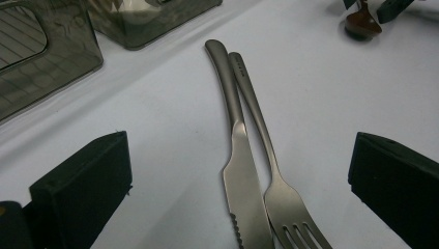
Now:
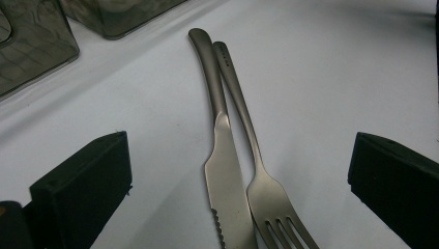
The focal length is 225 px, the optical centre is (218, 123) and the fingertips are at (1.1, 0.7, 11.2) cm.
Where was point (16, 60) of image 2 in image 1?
[47, 70]
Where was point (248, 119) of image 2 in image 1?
[264, 127]
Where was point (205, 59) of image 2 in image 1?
[221, 69]
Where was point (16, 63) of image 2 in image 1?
[47, 73]
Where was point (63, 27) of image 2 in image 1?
[90, 39]
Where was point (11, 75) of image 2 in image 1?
[43, 83]
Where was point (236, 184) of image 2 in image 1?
[253, 190]
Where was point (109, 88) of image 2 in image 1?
[131, 96]
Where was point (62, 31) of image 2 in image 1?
[89, 43]
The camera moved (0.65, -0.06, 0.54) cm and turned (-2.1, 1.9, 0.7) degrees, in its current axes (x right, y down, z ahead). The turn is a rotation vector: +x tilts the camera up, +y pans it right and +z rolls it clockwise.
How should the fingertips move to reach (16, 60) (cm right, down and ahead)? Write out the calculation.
In image 1: (47, 70)
Lens distortion: small
Without the rotation = (47, 70) rotated by (2.1, -1.9, -0.7) degrees = (33, 62)
Disparity in x = 33 - 16 = 17 px
Pixels from centre = 33 - 218 = -185 px
Depth = (focal length × move right - pixels from centre × move ahead) / disparity = (225 × 0.65 - (-185) × 0.54) / 17 = (146.25 - (-99.9)) / 17 = 246.15 / 17 = 14.5 cm
Right of the camera ≈ -13.2 cm
Down from the camera ≈ -4.1 cm
From the fingertips = (right, down, depth) - fingertips = (-13.2, -4.1, 14.5) - (1.1, 0.7, 11.2) = (-14.3, -4.8, 3.3) cm
Would the fingertips close on that exact spot? no
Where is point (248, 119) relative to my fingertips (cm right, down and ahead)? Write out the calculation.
In image 1: (264, 127)
Lens distortion: small
Without the rotation = (264, 127) rotated by (2.1, -1.9, -0.7) degrees = (256, 118)
Disparity in x = 256 - 248 = 8 px, too small to triangulate
Depth ≈ 15.4 cm
Right of the camera = (x - centre x) × depth / focal length = (248 - 218) × 15.4 / 225 = 2.1 cm
Down from the camera = (y - centre y) × depth / focal length = (119 - 123) × 15.4 / 225 = -0.3 cm
From the fingertips = (right, down, depth) - fingertips = (2.1, -0.3, 15.4) - (1.1, 0.7, 11.2) = (1.0, -1.0, 4.2) cm
Would the fingertips close on that exact spot? no
